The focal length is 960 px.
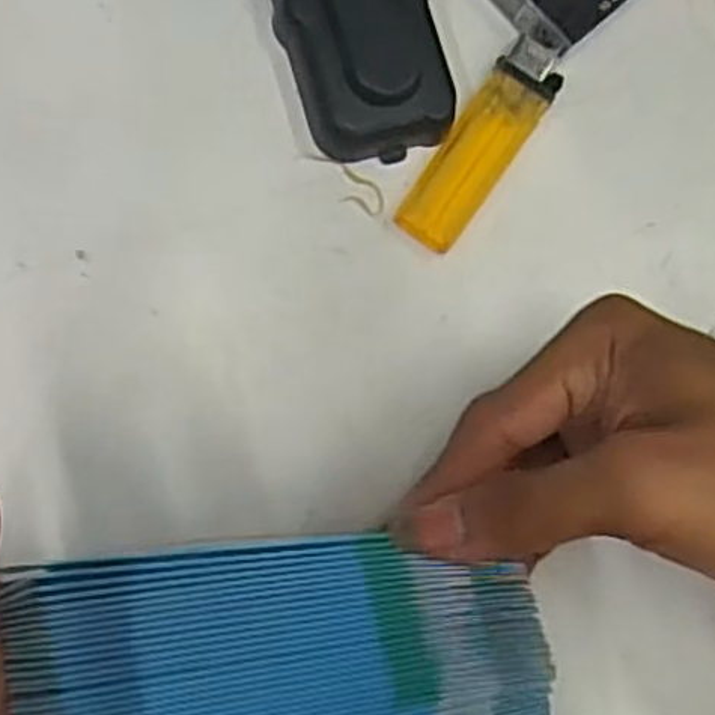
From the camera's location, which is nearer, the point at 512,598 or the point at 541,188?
the point at 512,598

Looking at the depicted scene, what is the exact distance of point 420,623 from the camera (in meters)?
0.270

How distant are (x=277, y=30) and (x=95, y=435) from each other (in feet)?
0.508

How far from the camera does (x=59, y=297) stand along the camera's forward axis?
0.319 meters

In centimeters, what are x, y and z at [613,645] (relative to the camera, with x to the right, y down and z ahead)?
(8.5, 9.7, 33.8)

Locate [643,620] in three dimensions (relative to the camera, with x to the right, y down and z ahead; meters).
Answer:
(0.095, 0.088, 0.337)

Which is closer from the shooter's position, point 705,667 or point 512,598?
point 512,598

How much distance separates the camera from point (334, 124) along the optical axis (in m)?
0.329

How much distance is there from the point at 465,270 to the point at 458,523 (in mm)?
110

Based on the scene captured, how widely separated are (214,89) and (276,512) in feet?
0.489

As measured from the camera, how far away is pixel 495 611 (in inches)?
10.73

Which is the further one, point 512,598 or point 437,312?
point 437,312

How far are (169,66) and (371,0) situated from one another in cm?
7.4

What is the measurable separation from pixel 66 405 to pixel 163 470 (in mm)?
39

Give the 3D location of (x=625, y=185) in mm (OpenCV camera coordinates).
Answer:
(95, -62, 354)

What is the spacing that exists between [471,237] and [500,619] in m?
0.135

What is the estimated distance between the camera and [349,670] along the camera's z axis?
267mm

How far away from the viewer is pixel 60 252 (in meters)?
0.320

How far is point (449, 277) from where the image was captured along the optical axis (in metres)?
0.341

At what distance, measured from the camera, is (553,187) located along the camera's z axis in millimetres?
350

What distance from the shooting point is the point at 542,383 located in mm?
275
